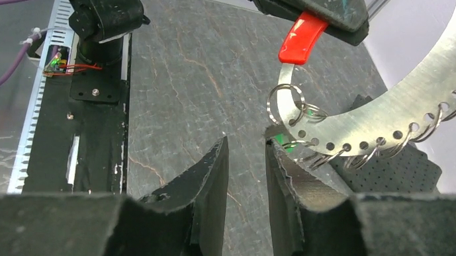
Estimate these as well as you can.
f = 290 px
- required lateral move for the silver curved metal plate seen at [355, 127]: right
